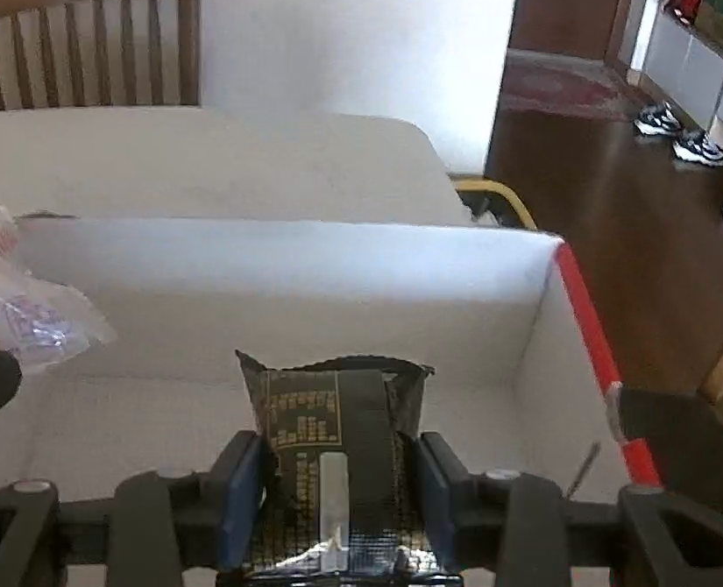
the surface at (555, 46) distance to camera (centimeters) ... 281.3
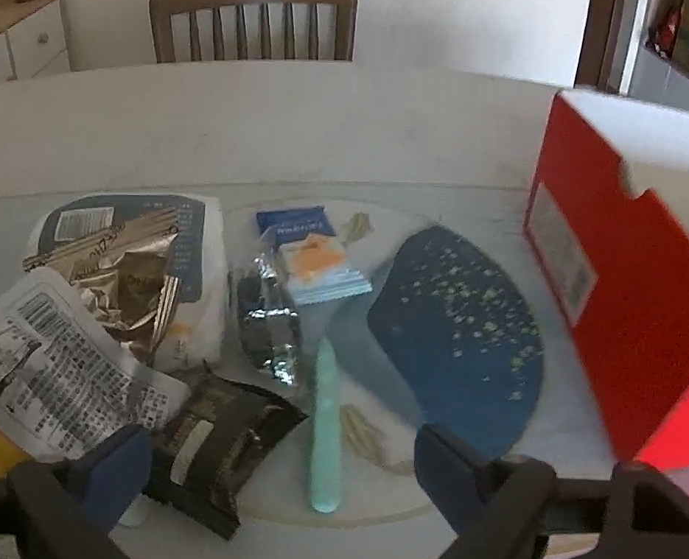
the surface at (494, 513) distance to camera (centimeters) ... 7.6
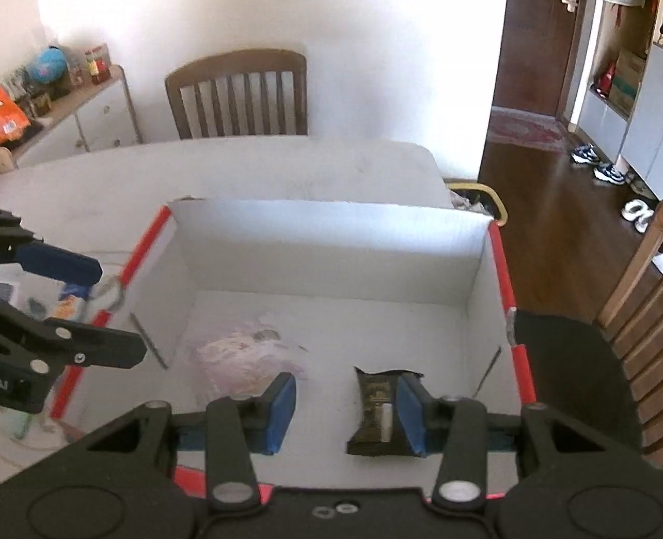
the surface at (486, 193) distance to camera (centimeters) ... 128.9
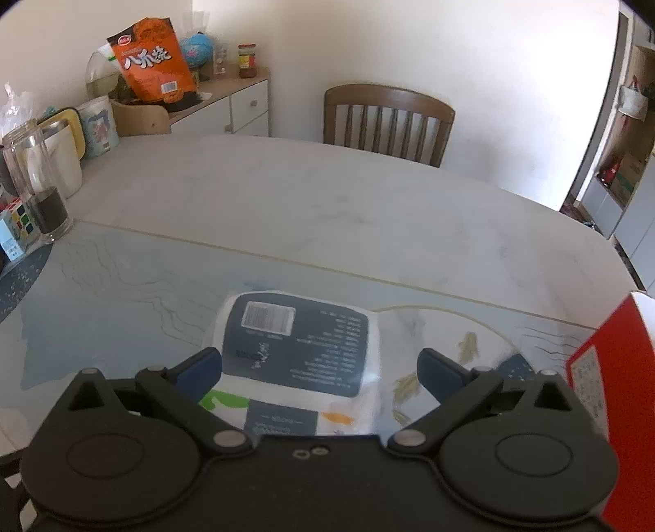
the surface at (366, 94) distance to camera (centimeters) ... 86.0
